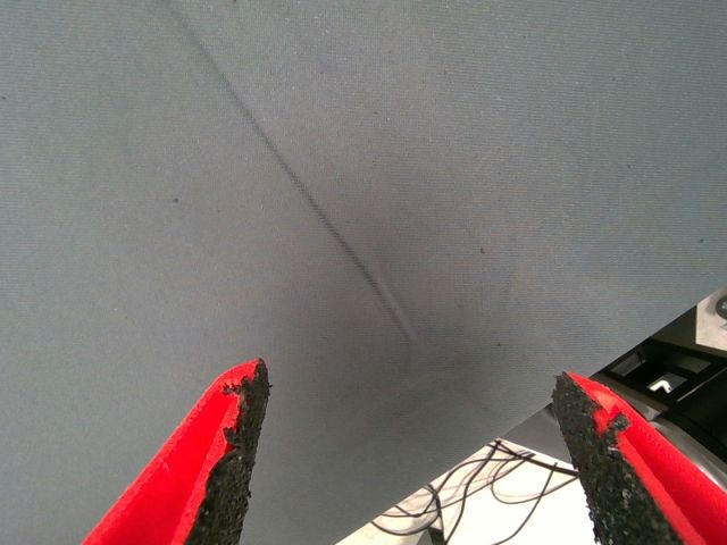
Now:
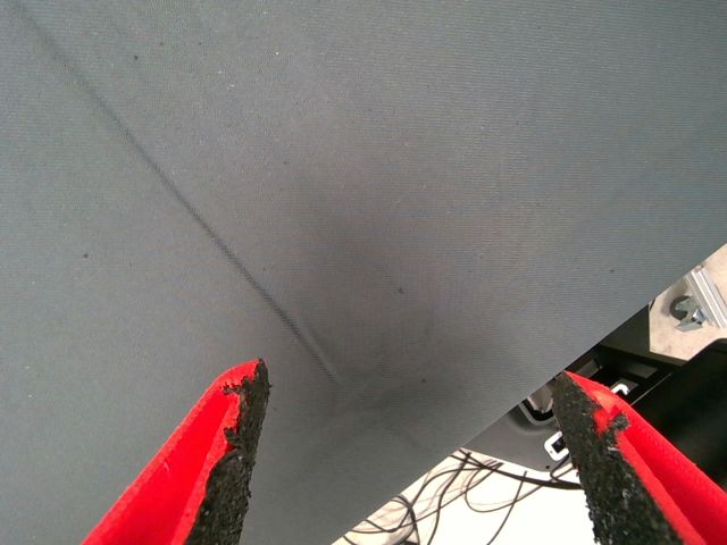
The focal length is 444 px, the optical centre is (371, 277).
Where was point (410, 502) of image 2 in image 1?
[436, 489]
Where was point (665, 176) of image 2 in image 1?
out of view
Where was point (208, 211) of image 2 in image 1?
[296, 160]
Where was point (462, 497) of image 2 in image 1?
[489, 487]
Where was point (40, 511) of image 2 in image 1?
[123, 450]
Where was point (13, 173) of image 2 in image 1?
[112, 115]
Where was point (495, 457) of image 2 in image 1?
[527, 447]
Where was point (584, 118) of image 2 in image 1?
[685, 75]
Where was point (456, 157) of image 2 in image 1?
[547, 113]
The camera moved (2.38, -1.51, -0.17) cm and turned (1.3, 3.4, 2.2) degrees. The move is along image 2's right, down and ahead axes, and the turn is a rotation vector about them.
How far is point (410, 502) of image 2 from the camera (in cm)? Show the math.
In image 1: (436, 489)
Lens distortion: small
Corrected for the turn = (436, 489) rotated by (-1.3, -3.4, -2.2) degrees = (418, 498)
Disparity in x = 418 - 410 = 8 px, too small to triangulate
Depth: about 126.3 cm
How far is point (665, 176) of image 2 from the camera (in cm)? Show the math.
In image 1: out of view, so can't triangulate
Depth: about 21.1 cm
